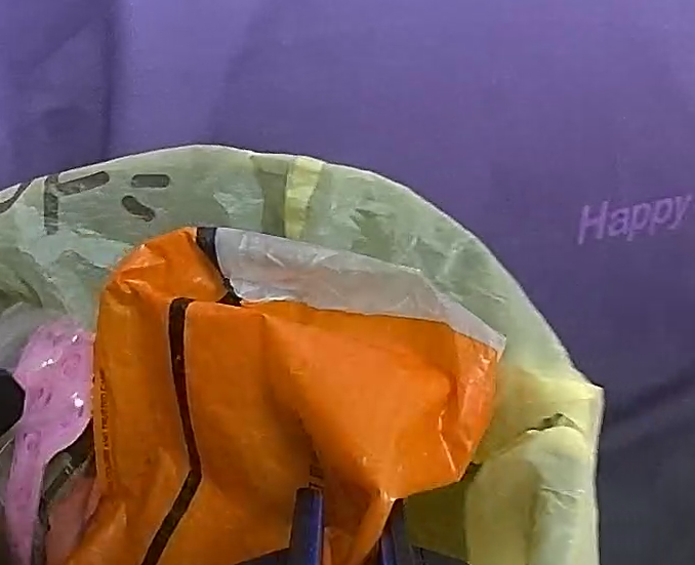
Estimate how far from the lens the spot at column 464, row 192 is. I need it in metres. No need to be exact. About 0.30 metres
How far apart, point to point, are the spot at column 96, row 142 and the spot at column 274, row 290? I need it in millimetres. About 155 millimetres
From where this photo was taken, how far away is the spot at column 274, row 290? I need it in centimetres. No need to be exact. About 14 centimetres
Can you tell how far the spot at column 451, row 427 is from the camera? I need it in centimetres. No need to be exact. About 12 centimetres
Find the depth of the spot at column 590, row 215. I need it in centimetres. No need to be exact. About 35 centimetres
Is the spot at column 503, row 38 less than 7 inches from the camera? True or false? False
